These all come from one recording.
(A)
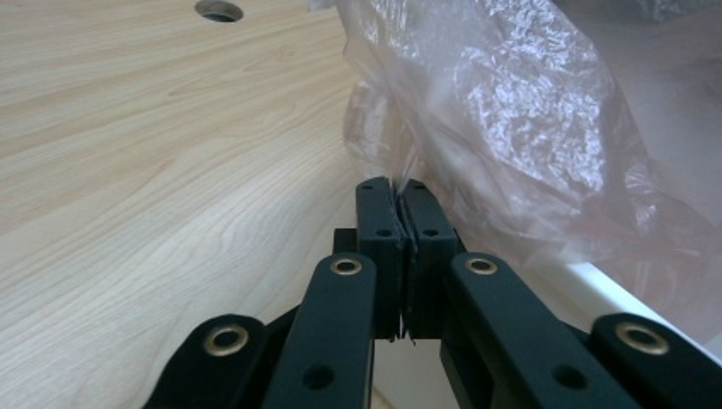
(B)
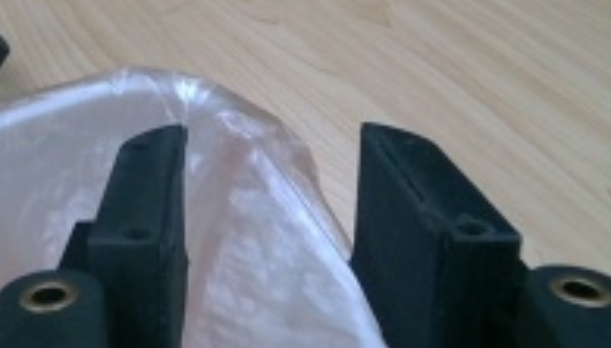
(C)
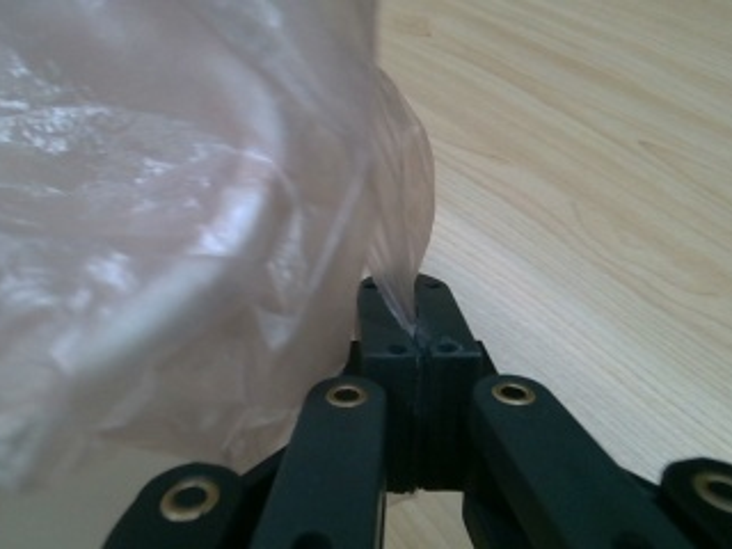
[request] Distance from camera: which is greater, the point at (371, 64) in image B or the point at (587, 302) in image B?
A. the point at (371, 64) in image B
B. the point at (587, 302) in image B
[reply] A. the point at (371, 64) in image B
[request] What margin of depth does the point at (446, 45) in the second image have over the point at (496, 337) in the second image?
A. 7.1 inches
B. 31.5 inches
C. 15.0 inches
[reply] C. 15.0 inches
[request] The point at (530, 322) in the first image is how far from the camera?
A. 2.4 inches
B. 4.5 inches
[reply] A. 2.4 inches
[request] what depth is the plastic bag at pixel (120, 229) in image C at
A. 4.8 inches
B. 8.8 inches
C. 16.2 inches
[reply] B. 8.8 inches
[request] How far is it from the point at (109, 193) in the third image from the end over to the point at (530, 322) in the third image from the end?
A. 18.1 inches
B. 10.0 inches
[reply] B. 10.0 inches
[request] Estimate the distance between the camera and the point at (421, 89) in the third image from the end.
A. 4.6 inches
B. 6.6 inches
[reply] A. 4.6 inches
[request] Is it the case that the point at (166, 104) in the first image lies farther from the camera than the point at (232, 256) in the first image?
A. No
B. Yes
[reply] B. Yes
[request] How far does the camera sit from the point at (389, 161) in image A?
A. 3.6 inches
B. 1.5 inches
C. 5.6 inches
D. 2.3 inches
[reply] C. 5.6 inches
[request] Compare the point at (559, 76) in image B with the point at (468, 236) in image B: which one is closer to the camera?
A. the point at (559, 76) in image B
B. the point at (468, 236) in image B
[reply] B. the point at (468, 236) in image B
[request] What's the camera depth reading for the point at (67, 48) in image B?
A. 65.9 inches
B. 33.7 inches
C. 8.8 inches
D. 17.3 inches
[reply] D. 17.3 inches
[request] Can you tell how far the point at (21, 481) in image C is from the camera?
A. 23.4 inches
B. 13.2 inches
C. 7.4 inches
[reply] C. 7.4 inches
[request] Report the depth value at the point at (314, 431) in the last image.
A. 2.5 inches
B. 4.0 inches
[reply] A. 2.5 inches
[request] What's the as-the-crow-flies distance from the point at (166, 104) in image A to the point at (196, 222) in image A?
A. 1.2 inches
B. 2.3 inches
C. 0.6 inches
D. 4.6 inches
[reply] D. 4.6 inches
